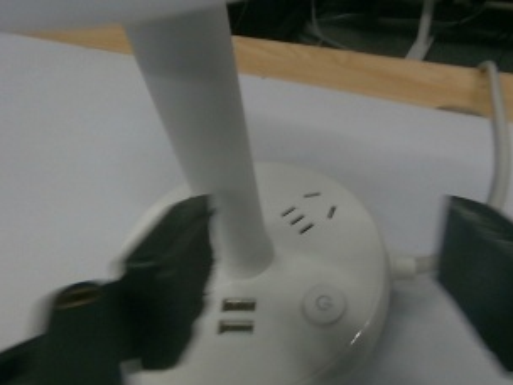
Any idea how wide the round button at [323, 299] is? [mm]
Just about 15 millimeters.
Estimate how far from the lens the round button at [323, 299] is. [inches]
About 5.4 inches.
